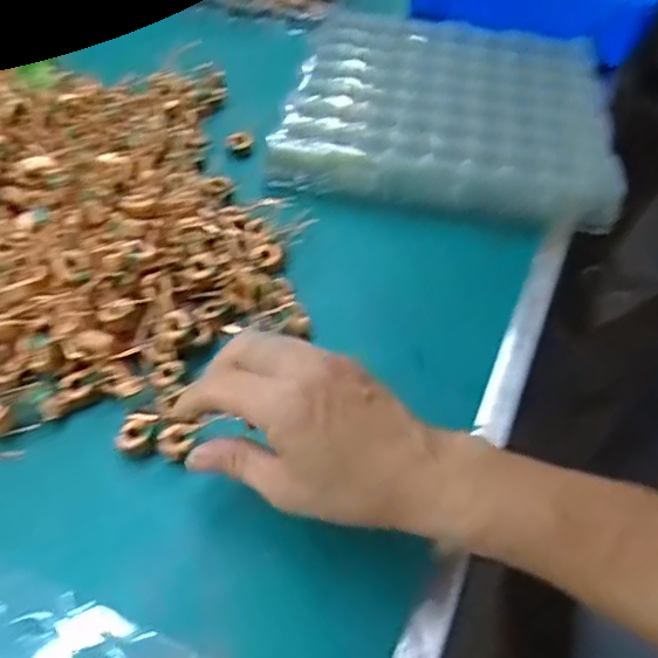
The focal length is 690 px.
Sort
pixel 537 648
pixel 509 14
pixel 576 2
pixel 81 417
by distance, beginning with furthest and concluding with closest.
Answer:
pixel 509 14 > pixel 576 2 > pixel 537 648 > pixel 81 417

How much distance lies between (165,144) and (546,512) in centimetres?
40.9

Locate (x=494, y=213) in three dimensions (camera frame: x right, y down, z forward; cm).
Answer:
(13.4, -9.3, 55.6)

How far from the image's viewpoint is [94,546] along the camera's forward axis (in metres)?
0.357

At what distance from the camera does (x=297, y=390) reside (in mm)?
309

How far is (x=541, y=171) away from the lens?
555 mm

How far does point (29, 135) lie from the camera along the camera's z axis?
0.525 meters

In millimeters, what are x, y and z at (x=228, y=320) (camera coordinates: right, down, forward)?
(-67, -6, 461)

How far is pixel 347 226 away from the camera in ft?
1.979

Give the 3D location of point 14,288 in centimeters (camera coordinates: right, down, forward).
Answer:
(-18.9, -2.4, 41.8)

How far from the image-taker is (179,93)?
0.621 m

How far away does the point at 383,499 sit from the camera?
0.324 meters

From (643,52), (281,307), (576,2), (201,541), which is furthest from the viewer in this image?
(643,52)

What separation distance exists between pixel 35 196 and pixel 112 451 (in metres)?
0.202

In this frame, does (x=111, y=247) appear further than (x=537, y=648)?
No

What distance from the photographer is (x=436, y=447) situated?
1.071 feet

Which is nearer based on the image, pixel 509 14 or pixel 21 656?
pixel 21 656

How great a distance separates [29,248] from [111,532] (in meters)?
0.200

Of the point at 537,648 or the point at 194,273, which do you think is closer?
the point at 194,273

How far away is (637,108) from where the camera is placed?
1.032 m

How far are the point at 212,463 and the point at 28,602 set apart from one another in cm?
10.8

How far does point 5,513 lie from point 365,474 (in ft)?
0.642

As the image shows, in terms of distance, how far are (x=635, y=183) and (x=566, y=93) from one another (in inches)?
17.84
